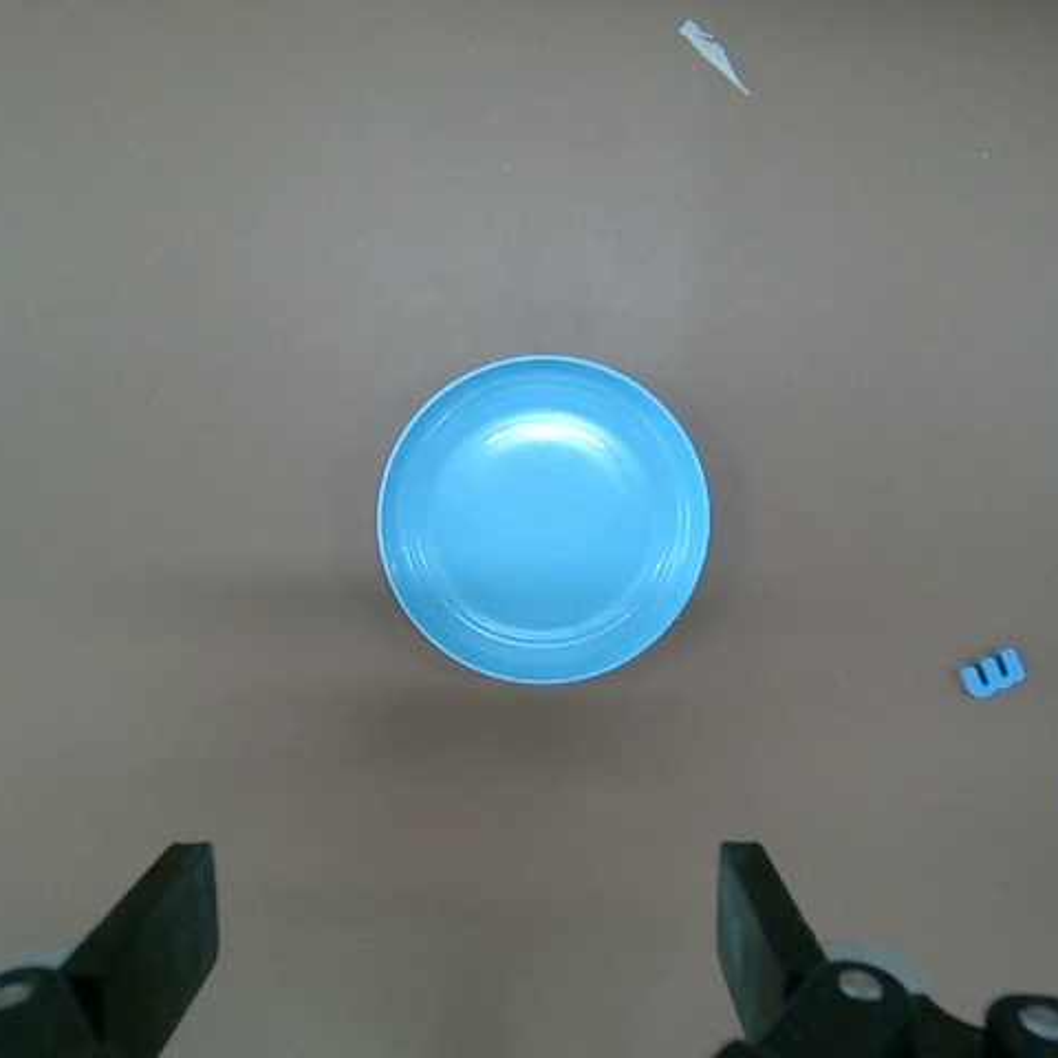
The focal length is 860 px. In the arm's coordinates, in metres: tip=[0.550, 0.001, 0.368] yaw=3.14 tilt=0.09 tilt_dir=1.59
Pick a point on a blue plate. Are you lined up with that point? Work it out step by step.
Blue plate: pixel (545, 519)
Going straight down, the gripper lands at: (505, 536)
Gap right in the picture: about 0.025 m
Gap up in the picture: about 0.010 m
Picture right, in the arm's axes = (cos(yaw), sin(yaw)) = (cos(3.14), sin(3.14)) = (-1.000, 0.002)
Picture up, in the arm's axes = (-sin(yaw), cos(yaw)) = (-0.002, -1.000)
Move = gap right * picture right + gap up * picture up = 0.025 * (-1.000, 0.002) + 0.010 * (-0.002, -1.000) = (-0.025, -0.010) m
Target = tip + move = (0.550, 0.001) + (-0.025, -0.010) = (0.525, -0.009) m
Distance to move = sqrt((-0.025)^2 + (-0.010)^2) = 0.027 m
Lined up (within 0.02 m)? 0.027 >= 0.02, so no
